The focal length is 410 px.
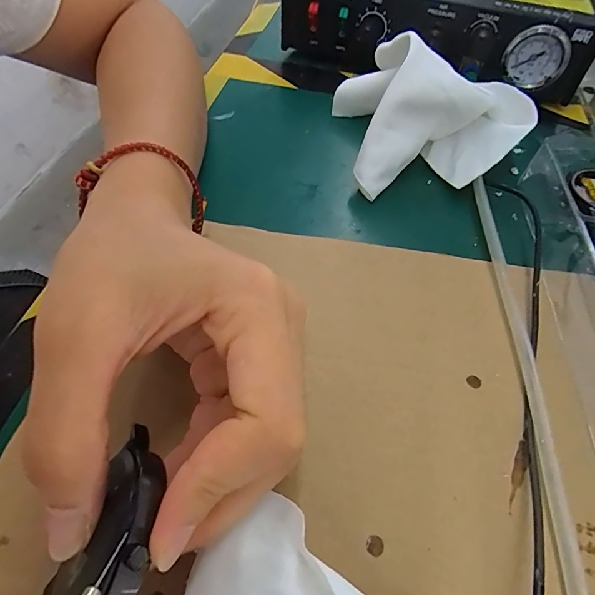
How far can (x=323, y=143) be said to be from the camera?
0.28 m

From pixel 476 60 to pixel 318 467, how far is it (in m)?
0.31

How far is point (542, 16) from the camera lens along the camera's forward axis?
26.5cm

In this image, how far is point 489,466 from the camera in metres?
0.15

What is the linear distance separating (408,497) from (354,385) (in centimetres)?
4.5

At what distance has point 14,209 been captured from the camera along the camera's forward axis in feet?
4.09

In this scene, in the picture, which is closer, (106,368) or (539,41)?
(106,368)

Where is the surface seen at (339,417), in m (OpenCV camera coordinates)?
(0.017, 0.047, 0.162)

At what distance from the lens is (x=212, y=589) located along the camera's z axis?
0.376 feet

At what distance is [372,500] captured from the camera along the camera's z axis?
0.15 m

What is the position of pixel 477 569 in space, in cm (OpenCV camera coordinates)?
(6.0, 8.9, 13.5)

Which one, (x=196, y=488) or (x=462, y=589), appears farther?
(x=462, y=589)

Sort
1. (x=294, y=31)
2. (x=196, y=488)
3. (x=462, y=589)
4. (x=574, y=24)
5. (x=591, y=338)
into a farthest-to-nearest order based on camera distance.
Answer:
(x=294, y=31) > (x=574, y=24) > (x=591, y=338) > (x=462, y=589) > (x=196, y=488)

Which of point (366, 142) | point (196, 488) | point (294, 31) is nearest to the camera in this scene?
point (196, 488)

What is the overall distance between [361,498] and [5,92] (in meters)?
1.51

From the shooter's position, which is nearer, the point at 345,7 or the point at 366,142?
the point at 366,142

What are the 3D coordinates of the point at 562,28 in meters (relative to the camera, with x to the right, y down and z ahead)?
(0.185, -0.188, 0.262)

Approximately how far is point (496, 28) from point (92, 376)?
0.33 metres

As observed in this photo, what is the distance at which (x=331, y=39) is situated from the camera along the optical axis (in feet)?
1.03

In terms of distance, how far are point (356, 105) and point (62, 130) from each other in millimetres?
1489

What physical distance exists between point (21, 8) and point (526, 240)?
0.974ft

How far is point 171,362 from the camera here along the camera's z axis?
0.17m

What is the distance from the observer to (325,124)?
0.29 meters
